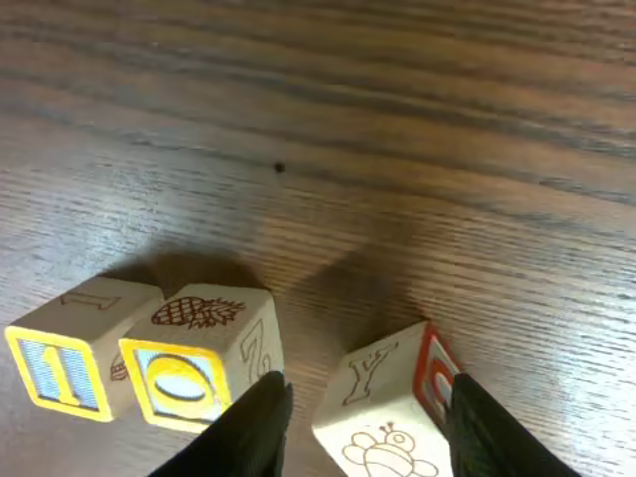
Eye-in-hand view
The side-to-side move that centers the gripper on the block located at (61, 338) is 8.7 cm left.
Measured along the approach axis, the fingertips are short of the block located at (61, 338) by 2.6 cm.
